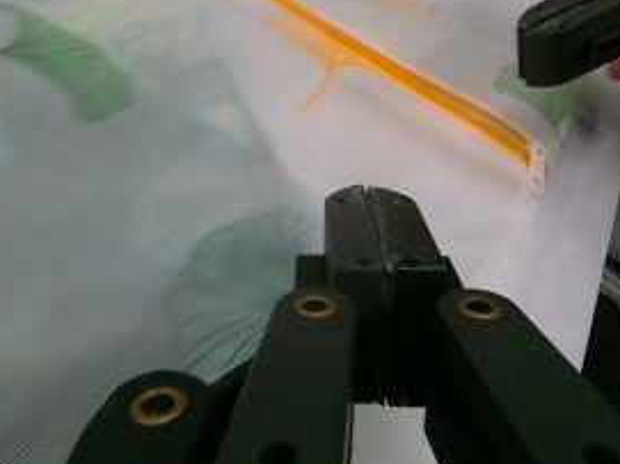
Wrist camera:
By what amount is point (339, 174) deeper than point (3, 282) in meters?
0.066
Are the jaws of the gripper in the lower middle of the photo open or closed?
The gripper's jaws are closed.
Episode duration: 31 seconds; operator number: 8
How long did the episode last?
The episode lasted 31 seconds.
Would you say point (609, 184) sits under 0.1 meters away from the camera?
No
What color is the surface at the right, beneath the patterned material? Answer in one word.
White
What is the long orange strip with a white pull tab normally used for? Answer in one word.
Fastening
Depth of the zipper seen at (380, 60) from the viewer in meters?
0.214
